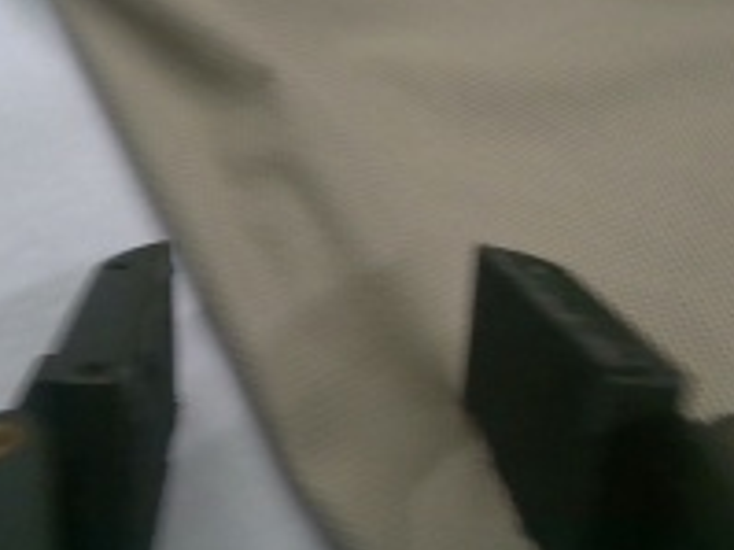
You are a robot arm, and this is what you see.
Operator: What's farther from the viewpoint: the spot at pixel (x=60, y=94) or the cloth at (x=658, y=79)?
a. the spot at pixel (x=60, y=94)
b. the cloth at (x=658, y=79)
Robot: b
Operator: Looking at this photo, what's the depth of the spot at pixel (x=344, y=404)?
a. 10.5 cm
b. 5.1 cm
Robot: a
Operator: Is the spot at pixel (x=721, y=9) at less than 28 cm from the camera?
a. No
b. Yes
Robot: b
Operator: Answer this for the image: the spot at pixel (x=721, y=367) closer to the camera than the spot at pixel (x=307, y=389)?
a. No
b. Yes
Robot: a
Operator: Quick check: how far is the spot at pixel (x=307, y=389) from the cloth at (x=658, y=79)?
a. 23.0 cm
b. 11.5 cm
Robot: b
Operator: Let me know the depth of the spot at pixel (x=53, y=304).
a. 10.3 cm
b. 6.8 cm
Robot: a
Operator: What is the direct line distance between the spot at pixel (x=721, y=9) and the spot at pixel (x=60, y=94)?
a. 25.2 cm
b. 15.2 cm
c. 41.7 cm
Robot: b
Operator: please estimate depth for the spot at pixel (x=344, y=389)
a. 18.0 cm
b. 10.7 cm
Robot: b
